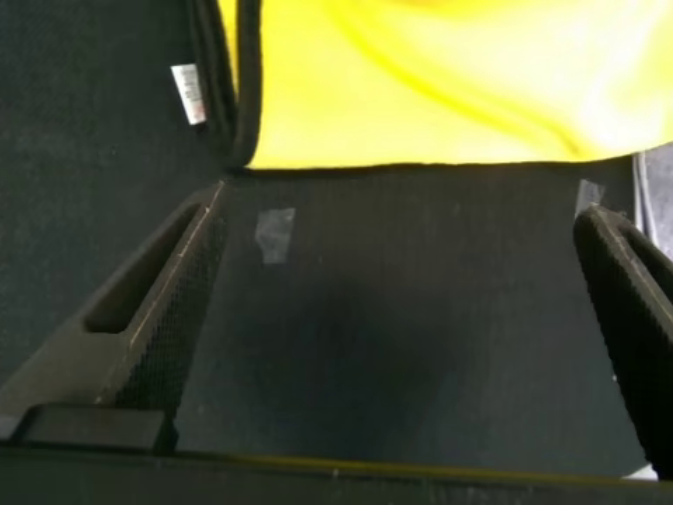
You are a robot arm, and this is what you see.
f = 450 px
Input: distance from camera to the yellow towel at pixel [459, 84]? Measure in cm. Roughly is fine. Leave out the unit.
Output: 20
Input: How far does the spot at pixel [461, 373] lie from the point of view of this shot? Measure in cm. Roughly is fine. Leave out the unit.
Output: 27
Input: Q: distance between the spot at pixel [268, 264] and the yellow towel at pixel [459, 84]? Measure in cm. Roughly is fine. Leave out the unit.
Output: 12
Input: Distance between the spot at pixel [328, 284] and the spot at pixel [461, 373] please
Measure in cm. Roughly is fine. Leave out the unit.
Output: 10
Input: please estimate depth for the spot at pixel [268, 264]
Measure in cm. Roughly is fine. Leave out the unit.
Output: 22
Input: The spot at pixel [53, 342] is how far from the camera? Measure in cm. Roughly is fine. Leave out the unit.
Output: 8
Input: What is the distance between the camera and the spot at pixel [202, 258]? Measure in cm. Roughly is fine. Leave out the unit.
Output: 11
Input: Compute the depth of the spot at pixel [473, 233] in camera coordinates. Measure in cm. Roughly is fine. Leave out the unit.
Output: 26
